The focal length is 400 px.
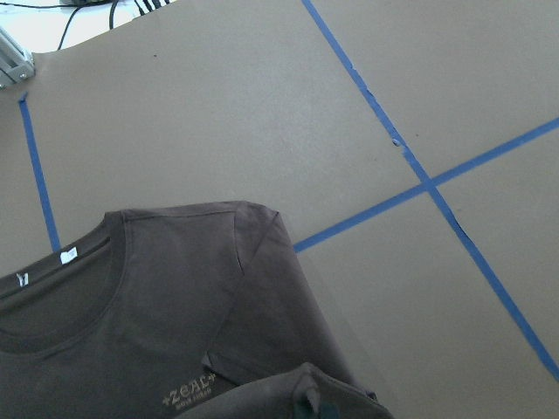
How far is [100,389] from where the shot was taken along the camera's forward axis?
0.390 metres

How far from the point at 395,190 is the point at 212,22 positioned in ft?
1.115

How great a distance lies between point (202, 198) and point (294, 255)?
0.125m

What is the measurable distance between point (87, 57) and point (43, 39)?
10.11 inches

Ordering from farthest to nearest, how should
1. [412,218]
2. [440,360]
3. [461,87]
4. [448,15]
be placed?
[448,15]
[461,87]
[412,218]
[440,360]

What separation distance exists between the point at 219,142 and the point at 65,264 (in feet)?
0.714

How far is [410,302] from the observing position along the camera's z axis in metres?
0.388

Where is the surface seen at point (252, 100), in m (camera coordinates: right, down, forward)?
(-0.034, -0.132, 0.495)

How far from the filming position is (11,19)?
754 mm

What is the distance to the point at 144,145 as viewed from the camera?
49.0cm

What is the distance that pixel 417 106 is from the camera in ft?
1.526

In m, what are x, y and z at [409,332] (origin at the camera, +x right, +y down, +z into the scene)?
(0.120, 0.116, 0.378)

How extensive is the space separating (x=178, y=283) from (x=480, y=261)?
0.995 feet

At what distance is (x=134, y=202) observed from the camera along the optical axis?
1.519 feet

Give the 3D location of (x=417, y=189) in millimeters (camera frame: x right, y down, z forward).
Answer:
(146, -19, 428)

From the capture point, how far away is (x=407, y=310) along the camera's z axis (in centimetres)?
38.5

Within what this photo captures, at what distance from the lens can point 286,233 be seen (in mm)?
427

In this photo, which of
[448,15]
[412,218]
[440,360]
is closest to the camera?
[440,360]

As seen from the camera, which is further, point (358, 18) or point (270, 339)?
point (358, 18)

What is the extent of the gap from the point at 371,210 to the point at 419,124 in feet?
0.390

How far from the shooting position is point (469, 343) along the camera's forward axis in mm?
368

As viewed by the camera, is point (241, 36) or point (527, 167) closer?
point (527, 167)

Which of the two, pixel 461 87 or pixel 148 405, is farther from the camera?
pixel 461 87
